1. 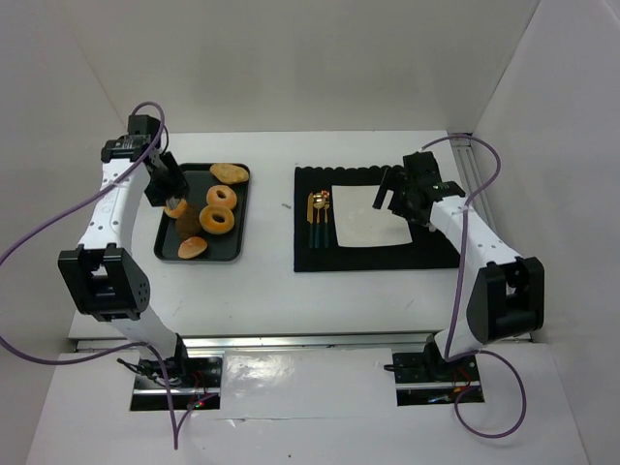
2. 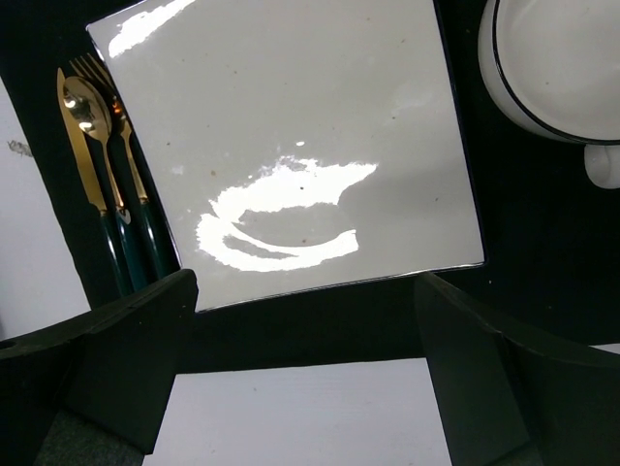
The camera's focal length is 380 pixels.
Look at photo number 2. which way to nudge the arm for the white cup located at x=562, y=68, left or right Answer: right
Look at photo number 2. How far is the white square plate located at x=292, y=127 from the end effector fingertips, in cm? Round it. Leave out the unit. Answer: 13
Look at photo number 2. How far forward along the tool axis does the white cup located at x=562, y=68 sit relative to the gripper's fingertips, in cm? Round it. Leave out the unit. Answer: 11
